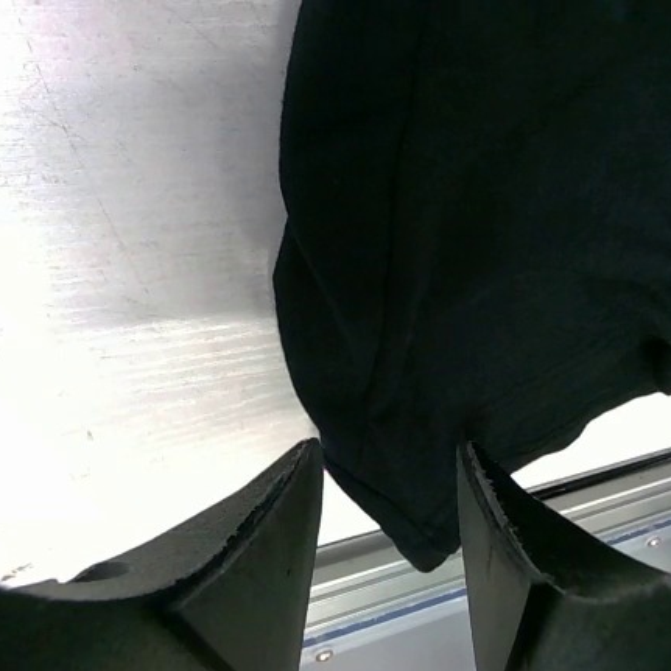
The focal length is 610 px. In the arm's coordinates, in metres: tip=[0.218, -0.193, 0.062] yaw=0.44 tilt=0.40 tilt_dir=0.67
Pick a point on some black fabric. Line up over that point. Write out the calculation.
Black fabric: pixel (542, 193)
Going straight down, the gripper lands at: (347, 354)
Error right in the image ≈ 0.055 m
Error up in the image ≈ 0.039 m
Image right, in the arm's axes = (cos(yaw), sin(yaw)) = (cos(0.44), sin(0.44)) = (0.905, 0.426)
Image up, in the arm's axes = (-sin(yaw), cos(yaw)) = (-0.426, 0.905)
Move = error right * image right + error up * image up = 0.055 * (0.905, 0.426) + 0.039 * (-0.426, 0.905) = (0.033, 0.059) m
New position = tip + move = (0.218, -0.193) + (0.033, 0.059) = (0.251, -0.134) m
Distance to move = sqrt(0.033^2 + 0.059^2) = 0.068 m
Lined up before moving (within 0.02 m)? 0.068 >= 0.02, so no
